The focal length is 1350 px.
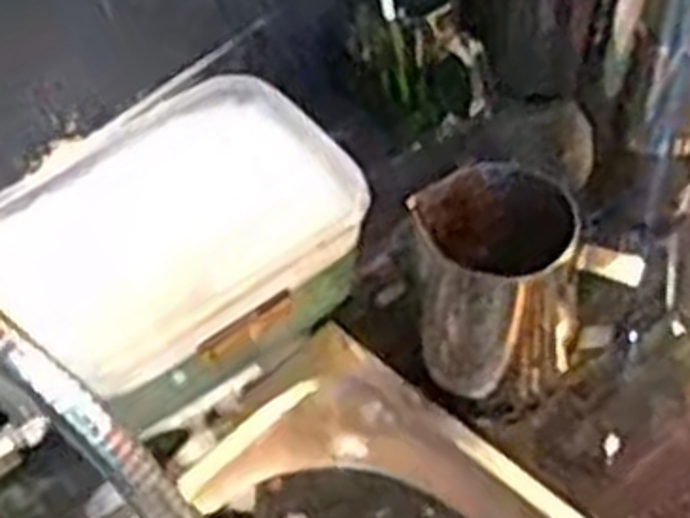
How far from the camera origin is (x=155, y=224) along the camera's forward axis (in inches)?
29.45

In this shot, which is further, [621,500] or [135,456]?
[621,500]

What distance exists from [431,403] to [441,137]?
19.1cm

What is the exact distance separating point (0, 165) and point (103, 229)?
63 millimetres

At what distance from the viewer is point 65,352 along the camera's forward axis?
2.303 feet

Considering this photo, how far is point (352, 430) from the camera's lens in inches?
28.79

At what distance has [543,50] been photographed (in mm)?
842

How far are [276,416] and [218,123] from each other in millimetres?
174

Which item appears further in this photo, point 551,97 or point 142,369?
point 551,97

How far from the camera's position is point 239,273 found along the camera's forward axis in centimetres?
74.1

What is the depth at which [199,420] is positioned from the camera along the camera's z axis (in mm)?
742

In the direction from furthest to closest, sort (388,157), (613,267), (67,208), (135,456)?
(388,157)
(67,208)
(613,267)
(135,456)

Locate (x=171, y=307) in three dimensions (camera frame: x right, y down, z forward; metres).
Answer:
(-0.093, 0.026, 0.728)

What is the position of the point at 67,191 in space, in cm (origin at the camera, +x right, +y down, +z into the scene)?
(-15.1, -3.6, 75.3)

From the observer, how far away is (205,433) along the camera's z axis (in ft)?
2.419

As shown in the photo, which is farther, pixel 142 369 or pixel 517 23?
pixel 517 23

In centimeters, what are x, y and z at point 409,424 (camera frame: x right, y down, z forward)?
(3.5, 9.0, 72.7)

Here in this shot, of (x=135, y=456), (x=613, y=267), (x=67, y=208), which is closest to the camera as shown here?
(x=135, y=456)

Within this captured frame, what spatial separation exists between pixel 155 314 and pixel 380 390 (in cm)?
12.9

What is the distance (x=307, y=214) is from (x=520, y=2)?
0.202 meters

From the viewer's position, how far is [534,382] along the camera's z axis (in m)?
0.730

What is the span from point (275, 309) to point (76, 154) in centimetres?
14.5

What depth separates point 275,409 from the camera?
0.719m
